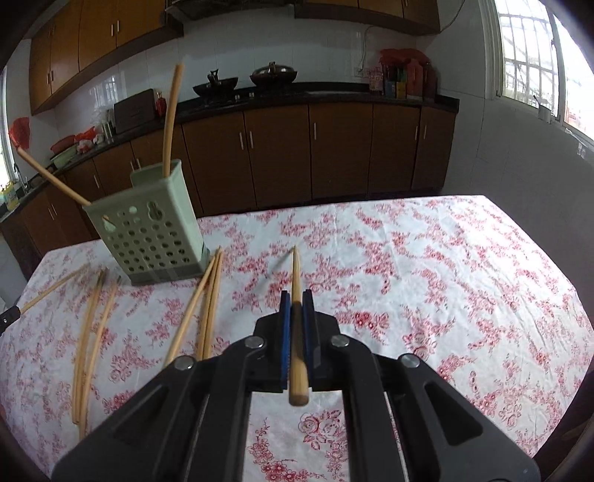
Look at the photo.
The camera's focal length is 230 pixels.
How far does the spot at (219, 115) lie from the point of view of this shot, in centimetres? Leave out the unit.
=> 110.5
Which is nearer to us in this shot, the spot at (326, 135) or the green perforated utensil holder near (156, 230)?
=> green perforated utensil holder near (156, 230)
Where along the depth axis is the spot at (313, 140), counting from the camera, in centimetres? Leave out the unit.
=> 129.2
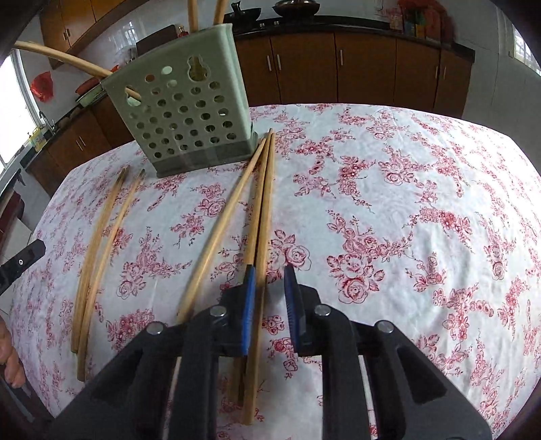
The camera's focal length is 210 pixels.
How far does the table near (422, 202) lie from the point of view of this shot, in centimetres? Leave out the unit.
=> 14.8
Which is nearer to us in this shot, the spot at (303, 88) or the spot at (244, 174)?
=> spot at (244, 174)
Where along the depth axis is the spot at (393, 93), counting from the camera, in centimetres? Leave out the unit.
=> 103.2
